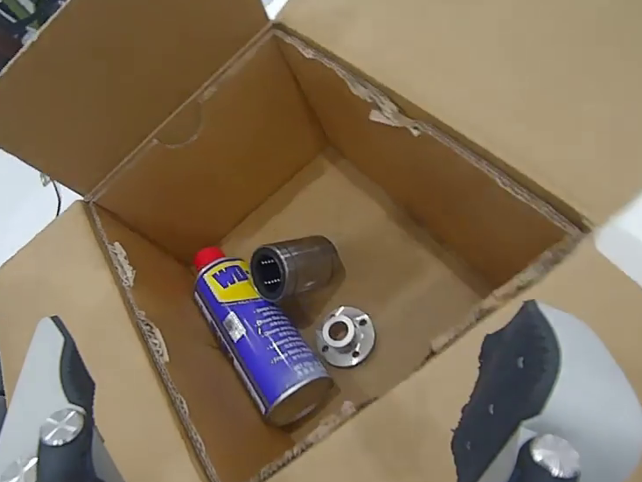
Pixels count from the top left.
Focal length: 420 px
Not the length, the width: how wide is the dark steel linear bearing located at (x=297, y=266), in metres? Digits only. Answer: 0.048
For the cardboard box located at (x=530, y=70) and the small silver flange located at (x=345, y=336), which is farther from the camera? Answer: small silver flange
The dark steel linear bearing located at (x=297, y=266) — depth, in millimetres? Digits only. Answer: 360
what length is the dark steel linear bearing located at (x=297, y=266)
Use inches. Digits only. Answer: 3.4
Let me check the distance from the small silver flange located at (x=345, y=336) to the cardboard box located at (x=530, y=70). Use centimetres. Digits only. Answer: 24.2
